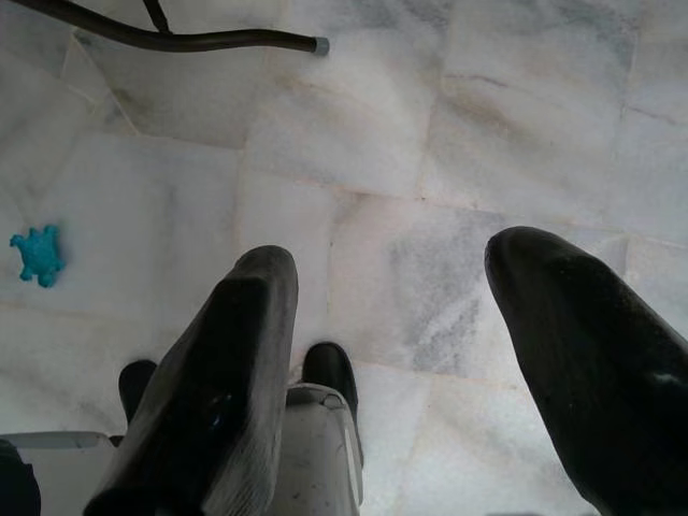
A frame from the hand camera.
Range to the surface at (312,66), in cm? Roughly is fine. 68 cm
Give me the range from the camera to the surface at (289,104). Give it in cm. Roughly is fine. 68 cm
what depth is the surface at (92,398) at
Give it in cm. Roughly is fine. 64 cm
